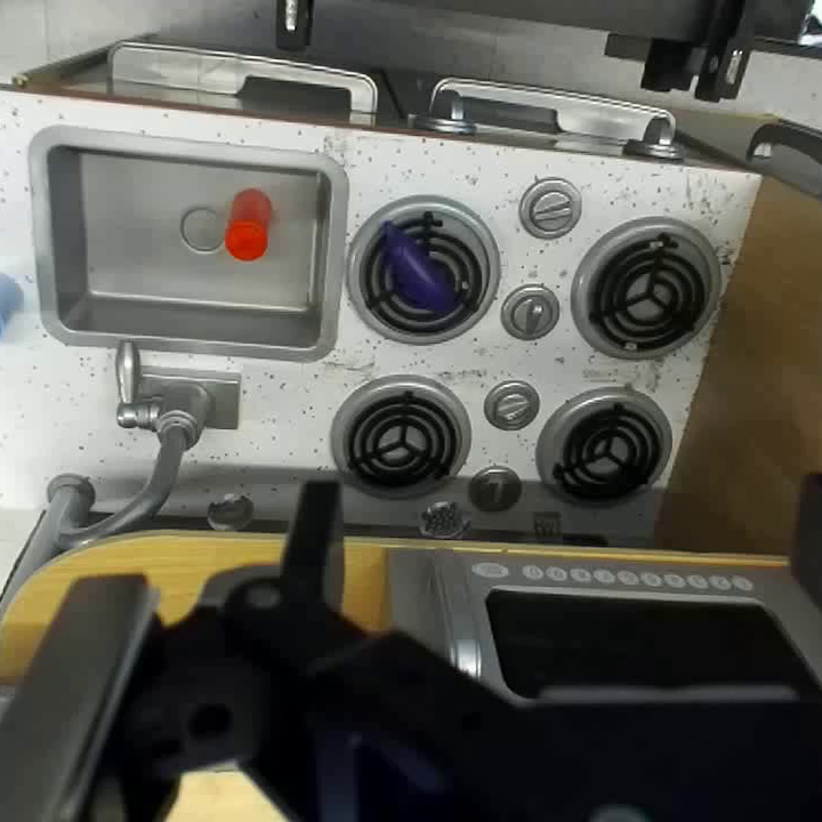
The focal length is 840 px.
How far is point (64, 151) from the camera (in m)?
0.672
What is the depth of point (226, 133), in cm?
65.4
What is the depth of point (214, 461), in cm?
77.6
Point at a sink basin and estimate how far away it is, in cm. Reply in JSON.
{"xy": [143, 281], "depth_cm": 76.5}
